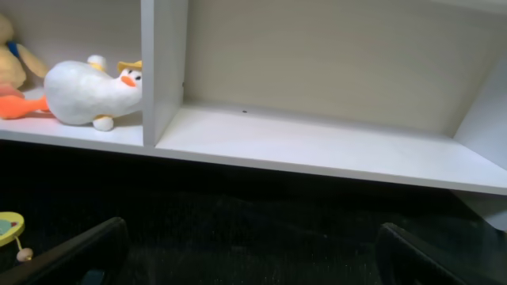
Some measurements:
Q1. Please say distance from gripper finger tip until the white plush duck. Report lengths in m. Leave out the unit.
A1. 0.310

